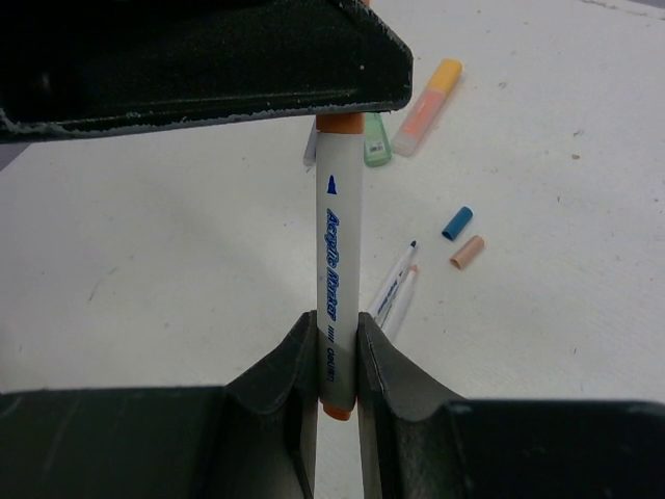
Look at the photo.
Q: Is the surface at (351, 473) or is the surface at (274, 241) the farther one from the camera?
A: My answer is the surface at (274, 241).
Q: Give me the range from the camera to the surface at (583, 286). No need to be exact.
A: Around 12 in.
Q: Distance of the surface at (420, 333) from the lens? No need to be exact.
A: 13 in.
